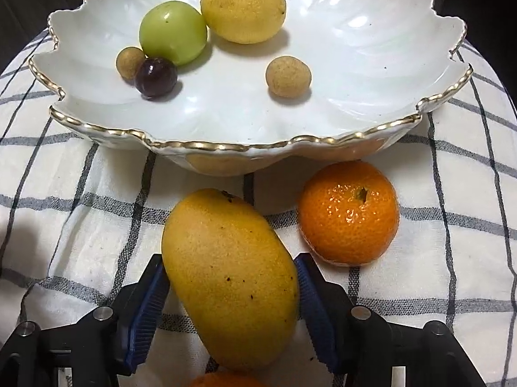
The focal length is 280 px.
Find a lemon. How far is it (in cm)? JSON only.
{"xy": [242, 6], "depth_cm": 15.0}
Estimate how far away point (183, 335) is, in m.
0.116
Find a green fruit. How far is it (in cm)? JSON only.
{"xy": [172, 30], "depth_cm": 15.8}
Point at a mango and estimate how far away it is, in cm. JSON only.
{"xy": [230, 270], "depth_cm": 9.7}
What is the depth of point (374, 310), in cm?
11.3
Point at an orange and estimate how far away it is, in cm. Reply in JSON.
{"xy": [347, 203], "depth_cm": 10.3}
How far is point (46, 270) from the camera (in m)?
0.133
